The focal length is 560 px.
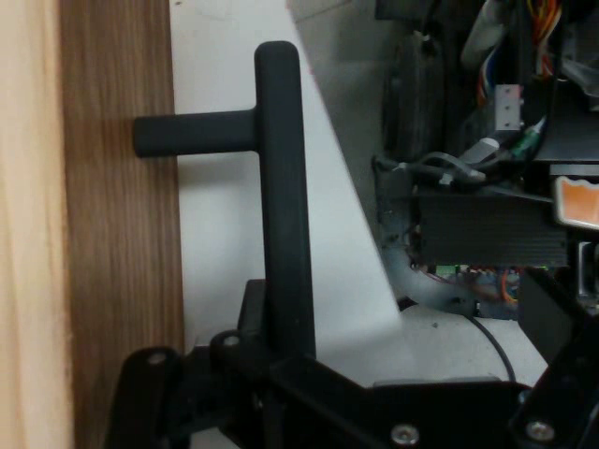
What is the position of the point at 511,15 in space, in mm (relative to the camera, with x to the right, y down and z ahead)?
(191, -189, 516)

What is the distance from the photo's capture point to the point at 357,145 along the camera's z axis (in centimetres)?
73.7

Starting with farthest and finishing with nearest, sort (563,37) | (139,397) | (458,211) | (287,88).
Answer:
1. (458,211)
2. (563,37)
3. (287,88)
4. (139,397)

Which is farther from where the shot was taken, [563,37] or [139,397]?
[563,37]

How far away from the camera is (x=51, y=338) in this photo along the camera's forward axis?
11.3 cm

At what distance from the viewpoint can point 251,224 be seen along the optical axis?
24.8 cm

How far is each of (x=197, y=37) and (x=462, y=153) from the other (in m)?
0.381

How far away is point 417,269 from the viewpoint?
2.047 ft

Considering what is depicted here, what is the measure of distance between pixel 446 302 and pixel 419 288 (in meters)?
0.033

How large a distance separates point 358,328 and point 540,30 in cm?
36.5

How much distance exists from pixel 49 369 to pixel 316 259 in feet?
0.459

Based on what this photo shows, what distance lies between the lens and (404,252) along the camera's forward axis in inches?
24.66

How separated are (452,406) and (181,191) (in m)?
0.171

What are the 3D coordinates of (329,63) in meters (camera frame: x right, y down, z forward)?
(0.039, -0.212, 0.748)

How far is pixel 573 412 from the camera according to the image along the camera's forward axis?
0.319 ft

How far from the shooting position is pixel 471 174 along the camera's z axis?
0.578 m

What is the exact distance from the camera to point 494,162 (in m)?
0.557

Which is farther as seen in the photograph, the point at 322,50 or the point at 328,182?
the point at 322,50

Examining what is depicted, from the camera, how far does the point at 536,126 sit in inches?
20.71

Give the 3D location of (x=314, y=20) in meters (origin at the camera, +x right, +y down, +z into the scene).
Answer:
(0.018, -0.270, 0.753)

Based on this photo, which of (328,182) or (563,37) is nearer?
(328,182)

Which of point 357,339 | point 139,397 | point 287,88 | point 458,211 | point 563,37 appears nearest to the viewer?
point 139,397

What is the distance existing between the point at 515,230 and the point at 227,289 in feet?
1.374
